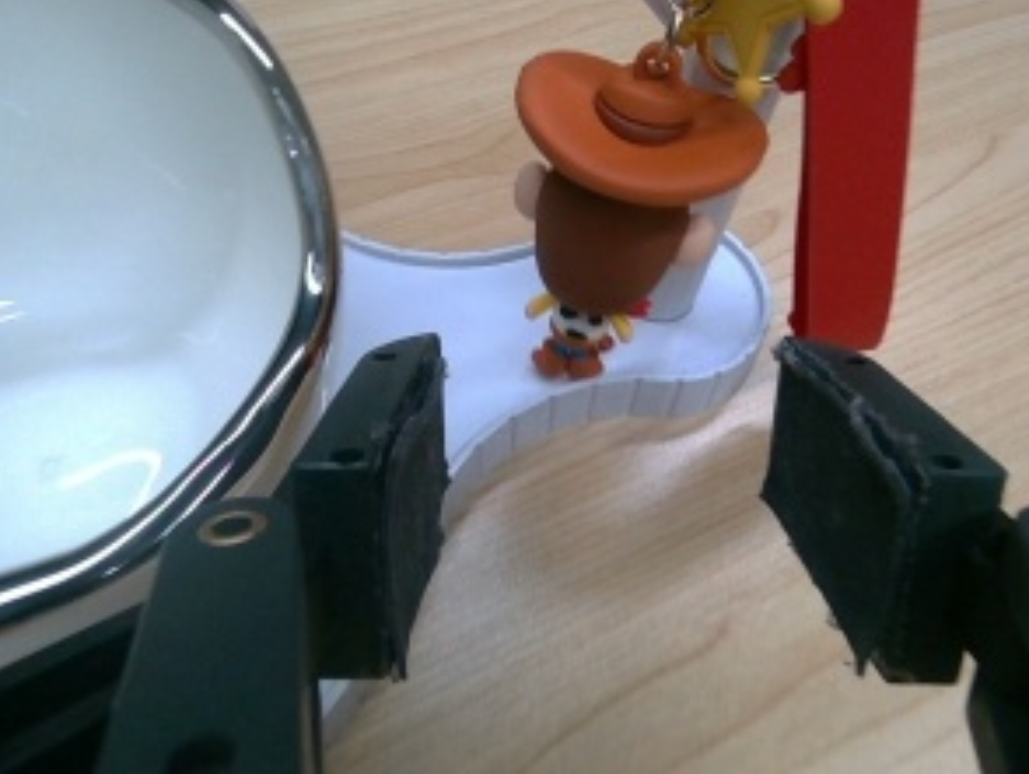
Figure out the length of the orange hat. Give it in centimetres. No need to be exact. Reply in plain English.
The estimate for the length of the orange hat is 4cm.
How far away does the orange hat sit from the point where this was shot? Give it in centimetres. No need to be exact. Reply in plain English.
In this image, the depth of the orange hat is roughly 12cm.
